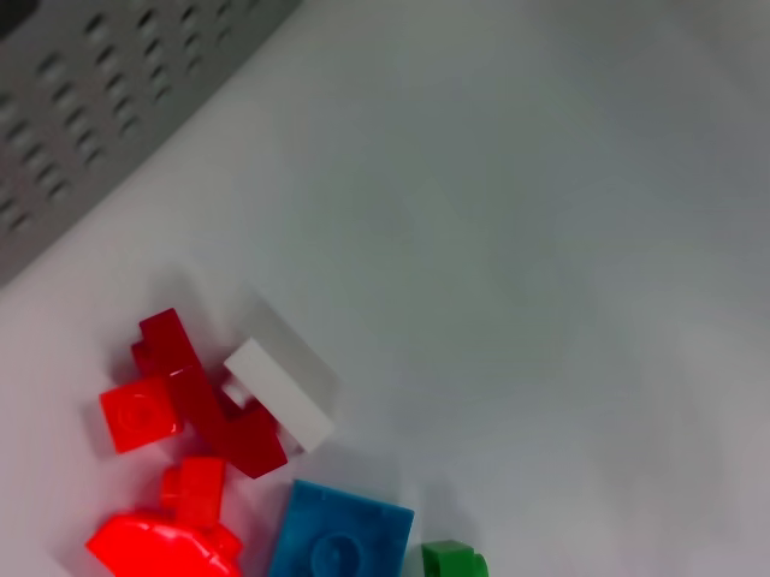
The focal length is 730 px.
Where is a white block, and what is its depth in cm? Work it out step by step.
Location: (266, 379)
Endpoints: (237, 349), (323, 440)
Size in pixels = √((323 − 237)² + (440 − 349)²) = 125 px
Real size ≈ 3.1 cm
Depth = focal length × real size / size in pixels = 730 × 3.1 / 125 = 18.1 cm
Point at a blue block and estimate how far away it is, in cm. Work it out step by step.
Location: (338, 534)
Endpoints: (283, 527), (402, 557)
Size in pixels = √((402 − 283)² + (557 − 527)²) = 123 px
Real size ≈ 3.1 cm
Depth = focal length × real size / size in pixels = 730 × 3.1 / 123 = 18.4 cm
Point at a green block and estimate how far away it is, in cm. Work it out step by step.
Location: (445, 558)
Endpoints: (422, 558), (483, 558)
Size in pixels = 483 − 422 = 61 px
Real size ≈ 1.6 cm
Depth = focal length × real size / size in pixels = 730 × 1.6 / 61 = 19.1 cm
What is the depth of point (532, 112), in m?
0.225
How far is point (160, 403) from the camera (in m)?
0.180
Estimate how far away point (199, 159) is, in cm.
20.1
